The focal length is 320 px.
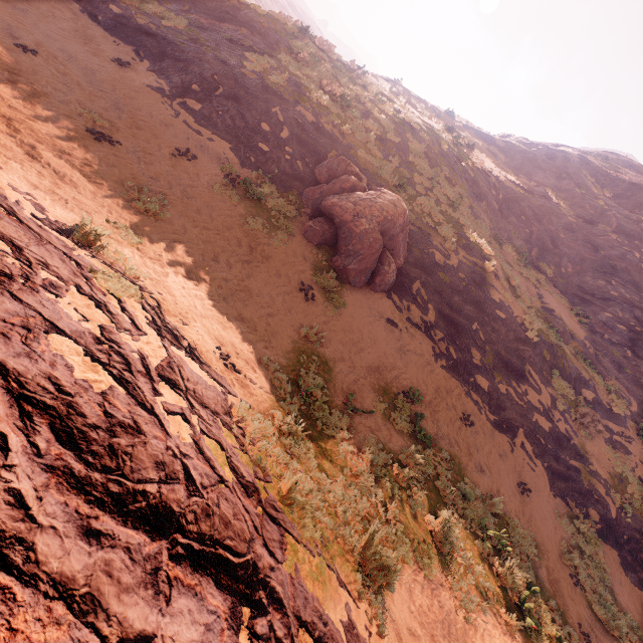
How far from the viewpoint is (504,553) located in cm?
774

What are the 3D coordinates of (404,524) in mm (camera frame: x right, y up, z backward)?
(1566, -3844, -6074)

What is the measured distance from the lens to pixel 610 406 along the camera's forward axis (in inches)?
602

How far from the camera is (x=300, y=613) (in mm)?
2838

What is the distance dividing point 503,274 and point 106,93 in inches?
701

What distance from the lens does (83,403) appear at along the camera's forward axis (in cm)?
226

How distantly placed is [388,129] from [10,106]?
16.5 metres

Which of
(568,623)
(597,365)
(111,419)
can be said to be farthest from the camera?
(597,365)

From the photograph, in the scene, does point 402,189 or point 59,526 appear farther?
point 402,189

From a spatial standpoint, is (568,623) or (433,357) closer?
(568,623)

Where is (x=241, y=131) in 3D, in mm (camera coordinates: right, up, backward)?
(-3127, 7453, -12586)

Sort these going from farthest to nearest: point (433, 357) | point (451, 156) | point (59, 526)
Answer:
point (451, 156)
point (433, 357)
point (59, 526)

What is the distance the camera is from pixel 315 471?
16.6ft

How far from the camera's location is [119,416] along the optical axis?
2486 millimetres

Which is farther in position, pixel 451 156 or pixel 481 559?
pixel 451 156

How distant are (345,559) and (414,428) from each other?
499 centimetres

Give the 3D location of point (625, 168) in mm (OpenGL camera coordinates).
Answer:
(38728, 19524, -40969)

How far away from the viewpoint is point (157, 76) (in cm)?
1270

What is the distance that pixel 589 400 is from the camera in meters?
15.0

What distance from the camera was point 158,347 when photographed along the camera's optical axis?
4047mm

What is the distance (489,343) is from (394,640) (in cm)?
1156

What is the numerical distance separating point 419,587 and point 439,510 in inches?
92.8

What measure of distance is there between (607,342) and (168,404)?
23245 millimetres
